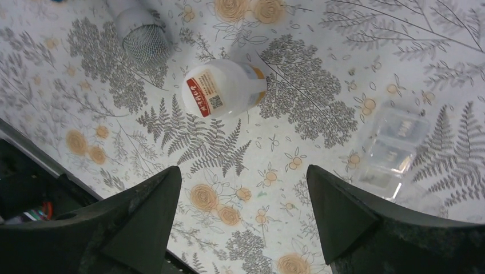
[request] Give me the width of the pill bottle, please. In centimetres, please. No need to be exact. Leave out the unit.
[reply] 4
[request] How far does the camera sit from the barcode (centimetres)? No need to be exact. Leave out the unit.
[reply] 18
